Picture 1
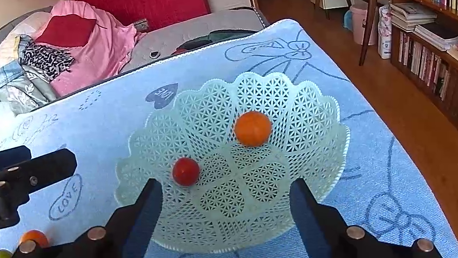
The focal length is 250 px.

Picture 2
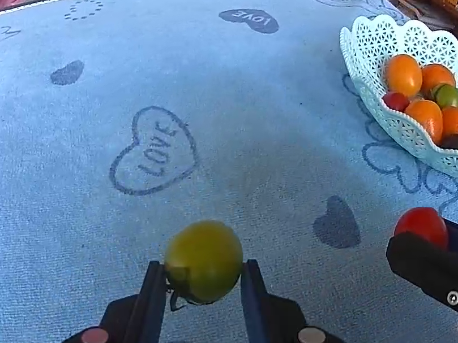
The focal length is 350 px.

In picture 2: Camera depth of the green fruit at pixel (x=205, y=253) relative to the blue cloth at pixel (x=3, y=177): closer.
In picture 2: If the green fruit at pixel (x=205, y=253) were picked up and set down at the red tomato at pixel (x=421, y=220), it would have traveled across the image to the right.
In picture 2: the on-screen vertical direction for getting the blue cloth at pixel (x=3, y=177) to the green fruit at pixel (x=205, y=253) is down
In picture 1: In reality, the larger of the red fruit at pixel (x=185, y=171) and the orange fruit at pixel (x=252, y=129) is the orange fruit.
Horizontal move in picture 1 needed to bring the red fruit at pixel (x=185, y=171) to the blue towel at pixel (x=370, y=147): right.
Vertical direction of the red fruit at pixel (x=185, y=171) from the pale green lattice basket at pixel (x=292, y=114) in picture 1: down
